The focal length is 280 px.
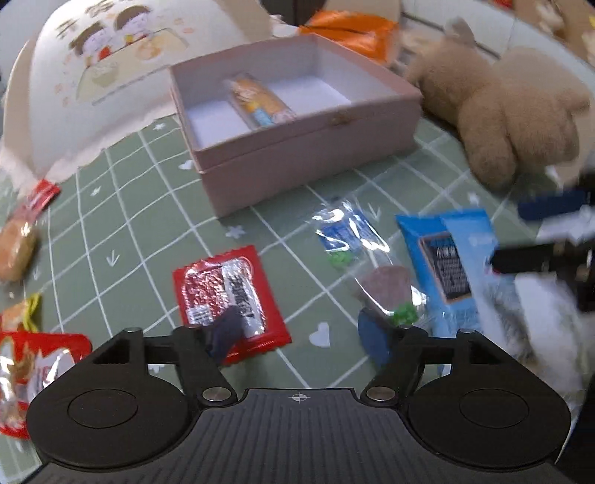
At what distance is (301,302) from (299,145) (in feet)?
0.358

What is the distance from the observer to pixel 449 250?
179 mm

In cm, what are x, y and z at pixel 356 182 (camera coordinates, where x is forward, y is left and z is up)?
(23.1, -5.0, 5.5)

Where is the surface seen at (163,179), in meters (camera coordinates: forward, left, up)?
(0.237, 0.128, 0.064)

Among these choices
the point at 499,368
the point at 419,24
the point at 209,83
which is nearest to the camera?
the point at 499,368

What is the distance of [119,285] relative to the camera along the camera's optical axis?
0.182 meters

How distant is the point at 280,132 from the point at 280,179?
0.042 m

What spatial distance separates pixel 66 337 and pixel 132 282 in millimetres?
75

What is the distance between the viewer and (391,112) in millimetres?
205

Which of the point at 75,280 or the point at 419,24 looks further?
the point at 419,24

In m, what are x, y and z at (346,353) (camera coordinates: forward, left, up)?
(0.158, -0.029, -0.065)

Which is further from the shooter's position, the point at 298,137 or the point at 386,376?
the point at 298,137

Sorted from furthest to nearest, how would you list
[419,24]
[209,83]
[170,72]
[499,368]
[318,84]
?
[419,24] → [318,84] → [209,83] → [170,72] → [499,368]

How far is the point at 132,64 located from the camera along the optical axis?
262 millimetres

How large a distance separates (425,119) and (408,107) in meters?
0.110

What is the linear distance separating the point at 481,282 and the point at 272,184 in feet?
0.562

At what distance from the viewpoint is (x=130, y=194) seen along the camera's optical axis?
229 mm

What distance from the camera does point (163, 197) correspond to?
0.225m

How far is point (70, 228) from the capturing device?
0.213 metres

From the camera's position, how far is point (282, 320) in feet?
0.545

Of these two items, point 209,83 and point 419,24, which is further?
point 419,24

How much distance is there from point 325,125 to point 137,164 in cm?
20.2

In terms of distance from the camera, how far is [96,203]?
228 mm
